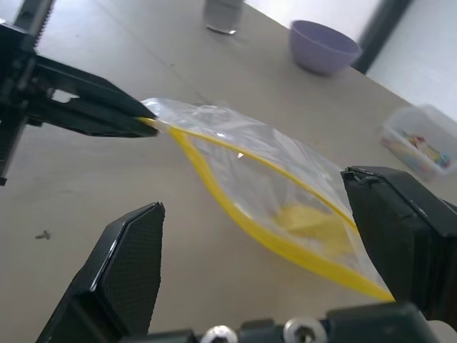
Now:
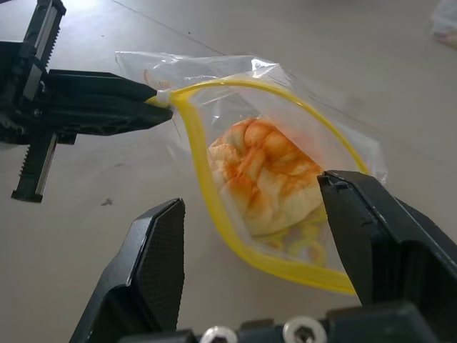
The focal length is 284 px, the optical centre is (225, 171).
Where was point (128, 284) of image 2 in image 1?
on the gripper
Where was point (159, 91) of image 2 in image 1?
moved
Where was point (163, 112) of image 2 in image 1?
moved
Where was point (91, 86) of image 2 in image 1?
moved
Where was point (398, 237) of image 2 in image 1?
on the gripper
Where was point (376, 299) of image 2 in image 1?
on the gripper
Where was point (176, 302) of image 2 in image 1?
on the gripper
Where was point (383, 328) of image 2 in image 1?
on the gripper
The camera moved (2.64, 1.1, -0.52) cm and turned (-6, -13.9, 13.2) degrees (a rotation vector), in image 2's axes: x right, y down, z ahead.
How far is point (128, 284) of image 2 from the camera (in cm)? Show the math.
Same point in image 1: it moves with the camera, so can't triangulate
Estimated depth ≈ 6.1 cm
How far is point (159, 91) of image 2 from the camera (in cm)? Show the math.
Same point in image 1: it moved, so can't triangulate
Estimated depth ≈ 15.2 cm
